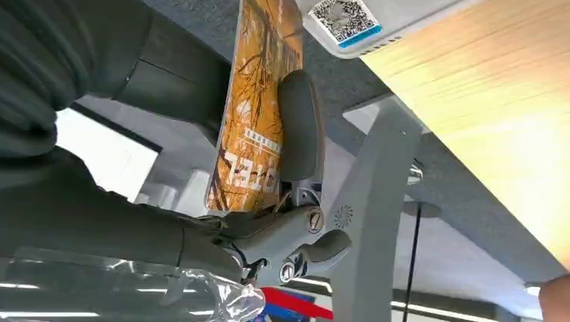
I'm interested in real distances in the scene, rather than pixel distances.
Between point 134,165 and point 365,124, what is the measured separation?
169.6 centimetres

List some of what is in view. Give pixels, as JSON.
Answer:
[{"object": "orange printed card", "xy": [254, 117]}]

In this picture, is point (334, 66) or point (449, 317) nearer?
point (334, 66)

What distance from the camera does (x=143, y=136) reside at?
7.936 ft

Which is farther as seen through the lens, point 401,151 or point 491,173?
point 401,151

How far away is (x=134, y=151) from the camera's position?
7.780 feet

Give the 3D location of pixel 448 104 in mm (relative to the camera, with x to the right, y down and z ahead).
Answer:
(104, -36, 208)

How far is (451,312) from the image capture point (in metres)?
4.455

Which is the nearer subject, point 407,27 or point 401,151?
point 407,27

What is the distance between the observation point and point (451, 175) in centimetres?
177.0

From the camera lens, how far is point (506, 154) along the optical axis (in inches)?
9.37

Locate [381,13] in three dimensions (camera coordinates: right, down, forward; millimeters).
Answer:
(39, -60, 133)

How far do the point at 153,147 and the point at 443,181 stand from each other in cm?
197.0

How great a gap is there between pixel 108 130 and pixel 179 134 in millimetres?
515

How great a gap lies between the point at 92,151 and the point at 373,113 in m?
1.865

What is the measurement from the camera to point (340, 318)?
103.6 centimetres

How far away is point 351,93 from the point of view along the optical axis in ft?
4.566

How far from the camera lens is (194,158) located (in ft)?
8.384
